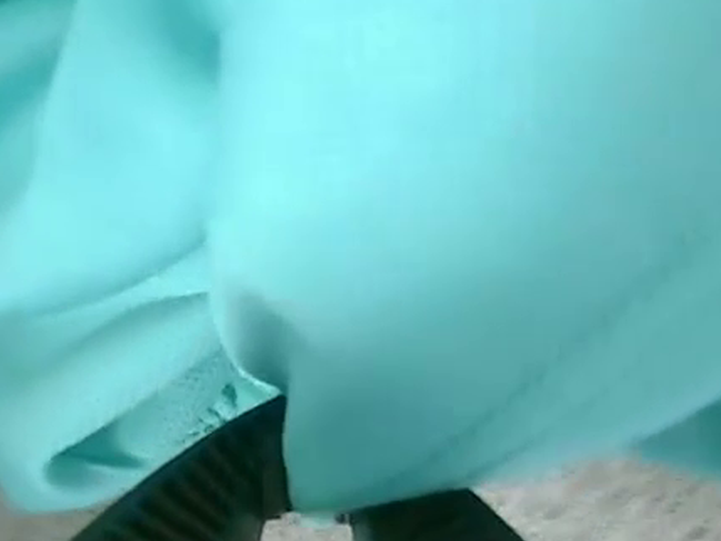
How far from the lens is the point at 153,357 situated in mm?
124

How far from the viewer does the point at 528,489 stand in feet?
0.529

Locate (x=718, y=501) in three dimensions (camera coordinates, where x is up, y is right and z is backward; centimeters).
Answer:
(-5.0, 7.8, -16.3)

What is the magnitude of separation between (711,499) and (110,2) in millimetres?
151

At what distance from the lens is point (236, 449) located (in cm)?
11.7

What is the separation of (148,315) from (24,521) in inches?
2.97

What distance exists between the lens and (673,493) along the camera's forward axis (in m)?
0.162

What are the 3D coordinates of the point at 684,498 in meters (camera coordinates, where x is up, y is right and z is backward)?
(-0.049, 0.070, -0.163)

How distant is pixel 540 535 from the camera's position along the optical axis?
0.556 feet

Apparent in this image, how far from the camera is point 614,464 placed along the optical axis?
157 millimetres

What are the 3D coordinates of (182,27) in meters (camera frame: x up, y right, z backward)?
(0.033, -0.024, -0.106)

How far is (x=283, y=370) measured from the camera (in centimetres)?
12.0

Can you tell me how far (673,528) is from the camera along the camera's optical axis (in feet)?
0.551

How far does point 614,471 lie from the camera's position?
0.158 metres
